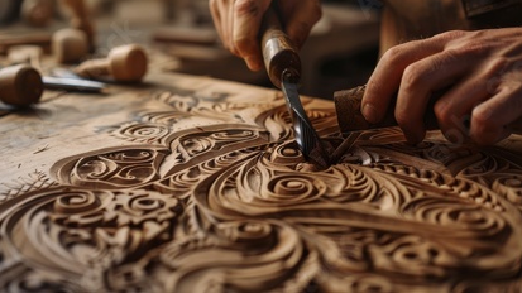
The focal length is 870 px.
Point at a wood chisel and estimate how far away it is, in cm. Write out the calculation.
Position in the image: (288, 83)
Endpoints: (266, 13), (320, 166)
Size in the image = √((320 - 266)² + (166 - 13)²) = 162 px
Actual size ≈ 17.3 cm
Distance from the camera = focal length · actual size / size in the image = 870 · 17.3 / 162 = 92.9 cm
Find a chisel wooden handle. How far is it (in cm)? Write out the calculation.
Position in the image: (277, 49)
Endpoints: (268, 9), (281, 86)
Size in the image = √((281 - 268)² + (86 - 9)²) = 78 px
Actual size ≈ 8.4 cm
Distance from the camera = focal length · actual size / size in the image = 870 · 8.4 / 78 = 93.7 cm
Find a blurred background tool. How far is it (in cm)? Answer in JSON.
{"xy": [3, 87], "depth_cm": 105.7}
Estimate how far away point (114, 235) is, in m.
0.758
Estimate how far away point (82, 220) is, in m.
0.775
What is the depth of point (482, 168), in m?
0.847
